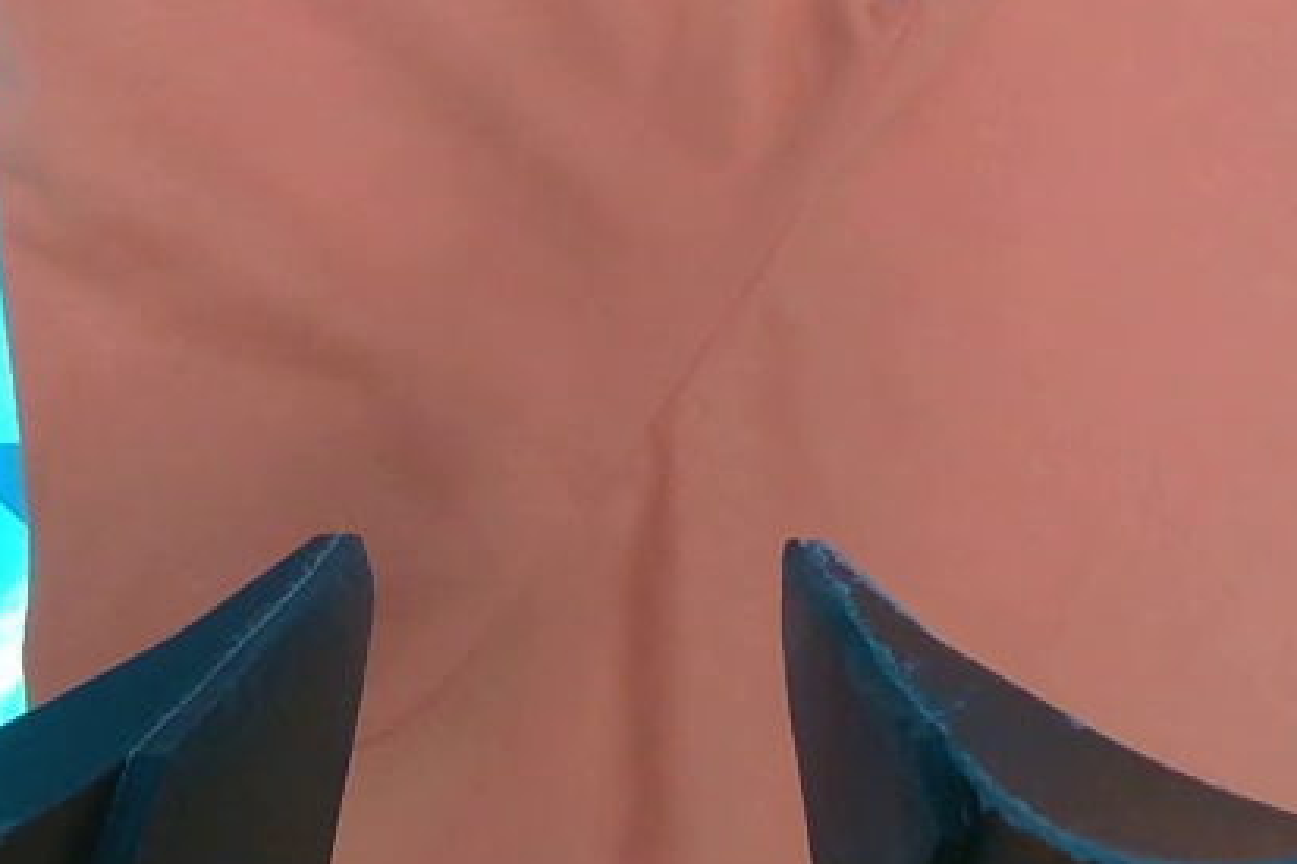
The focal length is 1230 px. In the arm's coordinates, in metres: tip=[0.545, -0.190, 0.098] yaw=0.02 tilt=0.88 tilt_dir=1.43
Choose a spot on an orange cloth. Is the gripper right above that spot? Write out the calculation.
Orange cloth: pixel (497, 205)
Going straight down, the gripper lands at: (503, 500)
Error right in the image ≈ -0.002 m
Error up in the image ≈ 0.054 m
Image right, in the arm's axes = (cos(yaw), sin(yaw)) = (cos(0.02), sin(0.02)) = (1.000, 0.020)
Image up, in the arm's axes = (-sin(yaw), cos(yaw)) = (-0.020, 1.000)
Move = error right × image right + error up × image up = -0.002 × (1.000, 0.020) + 0.054 × (-0.020, 1.000) = (-0.003, 0.054) m
New position = tip + move = (0.545, -0.190) + (-0.003, 0.054) = (0.542, -0.136) m
Length of the move = √((-0.003)² + 0.054²) = 0.054 m
Lined up (within 0.02 m)? 0.054 ≥ 0.02, so no
